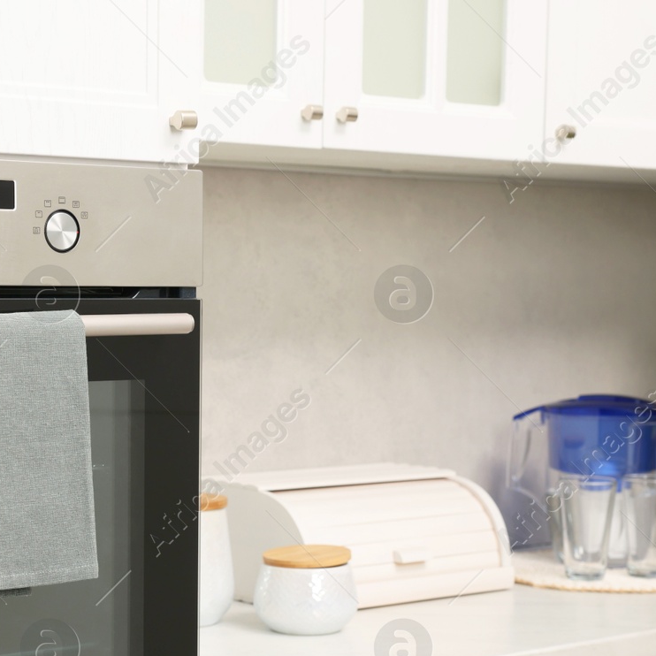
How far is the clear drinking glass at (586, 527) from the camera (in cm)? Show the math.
Opposite edges: (589, 475), (581, 579)
Physical size ≈ 16.0 cm
Size in the image = √((589 - 581)² + (579 - 475)²) = 104 px
Focal length ≈ 1280 px
Depth = focal length · physical size / size in the image = 1280 · 16.0 / 104 = 196.9 cm
